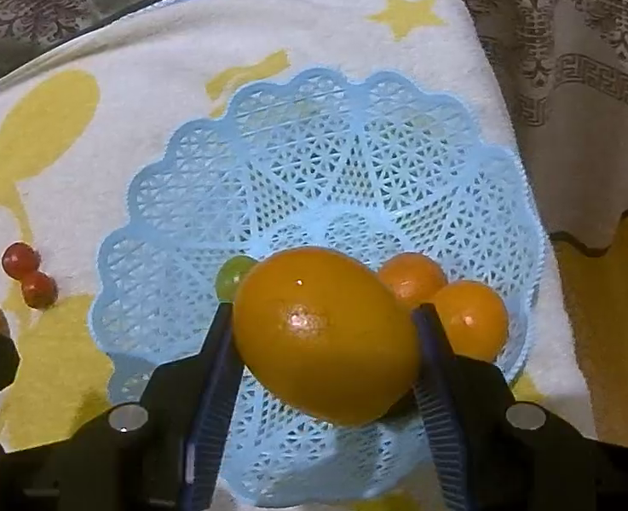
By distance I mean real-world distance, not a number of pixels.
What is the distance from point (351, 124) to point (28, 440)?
0.969 feet

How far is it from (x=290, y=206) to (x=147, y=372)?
12.3 centimetres

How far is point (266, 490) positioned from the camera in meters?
0.196

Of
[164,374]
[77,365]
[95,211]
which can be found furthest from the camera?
[95,211]

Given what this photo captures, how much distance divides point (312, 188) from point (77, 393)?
0.199 metres

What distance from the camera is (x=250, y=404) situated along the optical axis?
0.832 feet

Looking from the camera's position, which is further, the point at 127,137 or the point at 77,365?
the point at 127,137

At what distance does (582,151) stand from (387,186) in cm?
51.8

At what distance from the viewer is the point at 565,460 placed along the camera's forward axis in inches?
2.70

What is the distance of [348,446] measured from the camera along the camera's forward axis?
0.713 ft

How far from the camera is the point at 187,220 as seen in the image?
0.292 metres

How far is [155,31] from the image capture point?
1.425ft

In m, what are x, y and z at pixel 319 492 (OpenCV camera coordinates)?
(0.002, 0.091, 0.187)

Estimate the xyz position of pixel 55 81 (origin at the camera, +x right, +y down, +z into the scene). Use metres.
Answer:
(-0.272, -0.174, 0.478)

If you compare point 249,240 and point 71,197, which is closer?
point 249,240

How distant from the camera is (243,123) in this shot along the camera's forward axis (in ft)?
0.943

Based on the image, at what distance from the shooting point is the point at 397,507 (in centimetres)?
21.9
